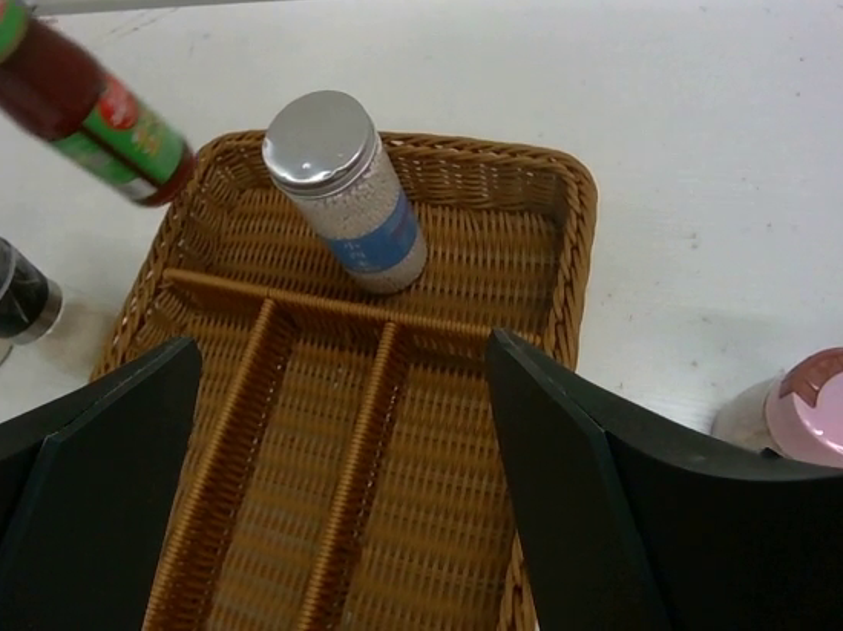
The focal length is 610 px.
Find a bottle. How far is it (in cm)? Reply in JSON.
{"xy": [46, 83], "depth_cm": 27.7}
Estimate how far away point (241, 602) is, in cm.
35.7
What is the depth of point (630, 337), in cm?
37.2
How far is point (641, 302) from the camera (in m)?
0.380
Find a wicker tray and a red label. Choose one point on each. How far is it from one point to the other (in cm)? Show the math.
Wicker tray: pixel (344, 500), depth ≈ 31.8 cm
Red label: pixel (118, 106), depth ≈ 31.2 cm
Offset in the image plane ≈ 23.8 cm
Depth offset = 31.8 − 31.2 = 0.6 cm
Total distance = √(offset in the image plane² + depth offset²) = √(23.8² + 0.6²) = 23.8 cm
